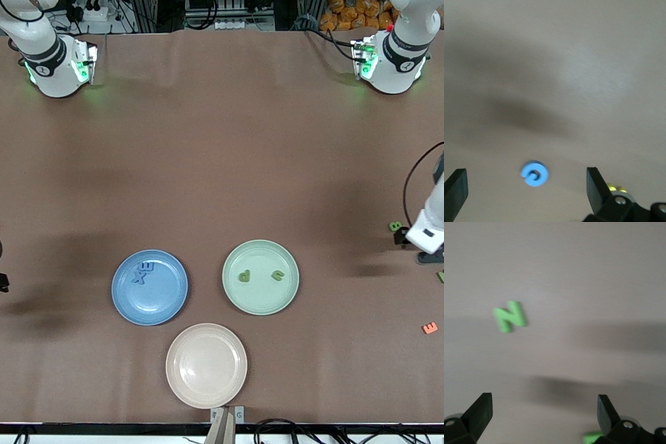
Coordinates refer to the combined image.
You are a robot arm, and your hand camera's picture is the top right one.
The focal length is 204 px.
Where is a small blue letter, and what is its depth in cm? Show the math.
Pixel: (534, 173)
Edge pixels: (527, 163), (543, 184)
Apparent size = √((543 - 527)² + (184 - 163)²) = 26 px
True size ≈ 3.4 cm
Distance = focal length × true size / apparent size = 204 × 3.4 / 26 = 26.7 cm
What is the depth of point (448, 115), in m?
0.250
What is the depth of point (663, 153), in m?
0.262
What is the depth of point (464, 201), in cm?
14.3
